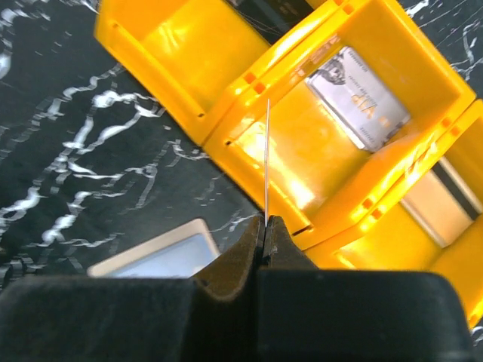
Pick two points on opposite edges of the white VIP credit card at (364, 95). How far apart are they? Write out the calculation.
Real size: about 5.6 cm
Endpoints: (337, 118), (381, 81)
Size in pixels = sqrt((381 - 337)^2 + (118 - 81)^2) = 57 px
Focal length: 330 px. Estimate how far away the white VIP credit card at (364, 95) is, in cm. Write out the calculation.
Distance from the camera = focal length * real size / size in pixels = 330 * 5.6 / 57 = 32.4 cm
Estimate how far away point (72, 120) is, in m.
0.280
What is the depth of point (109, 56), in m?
0.285
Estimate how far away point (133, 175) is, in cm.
28.6
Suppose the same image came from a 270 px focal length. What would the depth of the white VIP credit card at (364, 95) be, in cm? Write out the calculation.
Distance from the camera = focal length * real size / size in pixels = 270 * 5.6 / 57 = 26.5 cm
